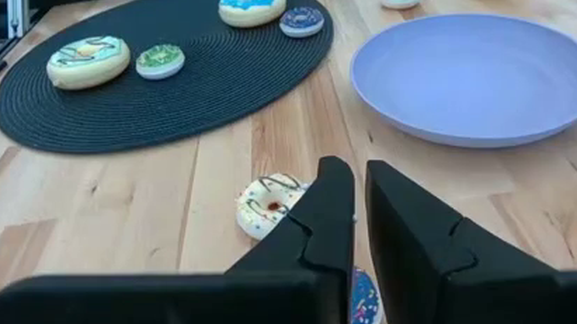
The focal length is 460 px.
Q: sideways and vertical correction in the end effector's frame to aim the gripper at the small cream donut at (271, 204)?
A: Left 3.8 cm, down 10.6 cm.
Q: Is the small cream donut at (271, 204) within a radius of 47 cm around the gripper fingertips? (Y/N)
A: Y.
